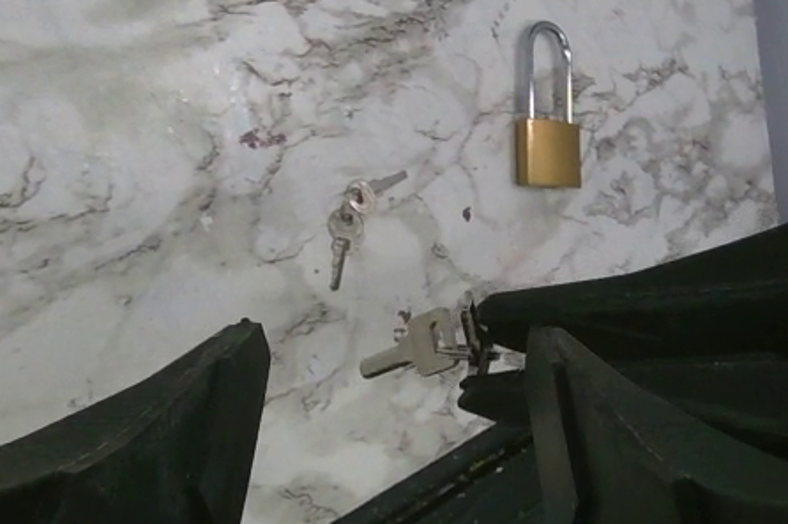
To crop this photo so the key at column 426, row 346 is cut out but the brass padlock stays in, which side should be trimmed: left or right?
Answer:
Left.
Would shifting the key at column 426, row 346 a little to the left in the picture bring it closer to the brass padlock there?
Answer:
No.
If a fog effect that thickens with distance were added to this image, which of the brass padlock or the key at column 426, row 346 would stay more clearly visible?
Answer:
The key.
